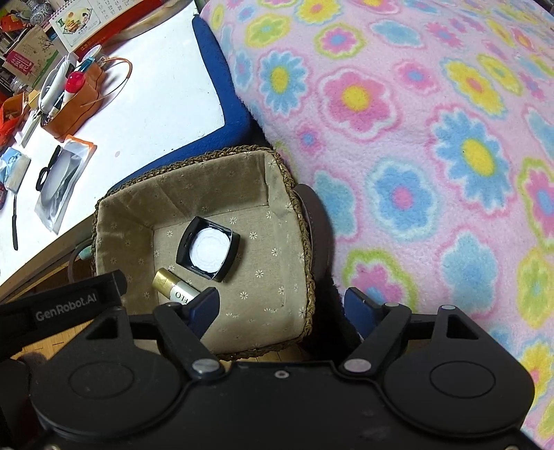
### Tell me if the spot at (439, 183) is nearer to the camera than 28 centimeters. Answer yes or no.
yes

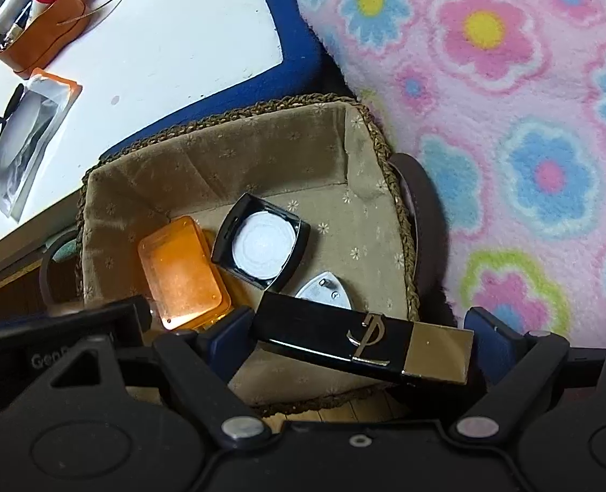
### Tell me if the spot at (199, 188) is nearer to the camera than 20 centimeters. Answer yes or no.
no

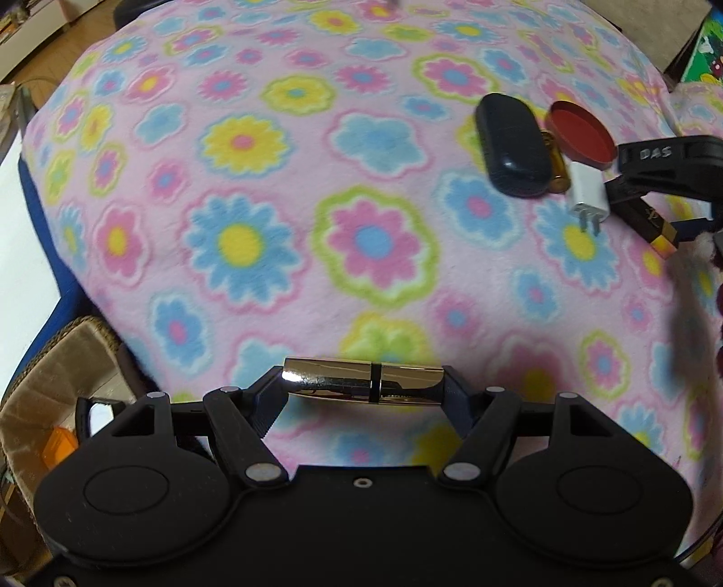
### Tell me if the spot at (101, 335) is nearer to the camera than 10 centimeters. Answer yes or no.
no

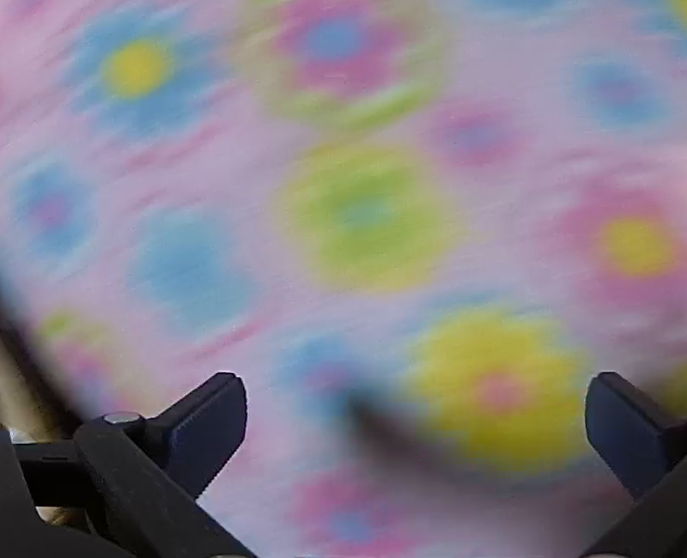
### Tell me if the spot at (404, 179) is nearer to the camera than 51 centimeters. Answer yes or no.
yes

